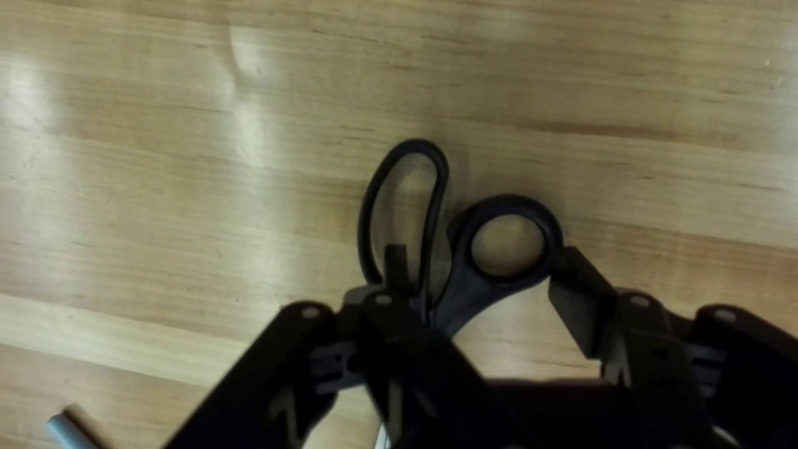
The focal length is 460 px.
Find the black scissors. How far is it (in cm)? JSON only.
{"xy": [475, 289], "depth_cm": 17.9}
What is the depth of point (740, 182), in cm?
16.5
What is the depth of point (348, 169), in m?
0.18
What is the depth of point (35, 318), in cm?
21.7
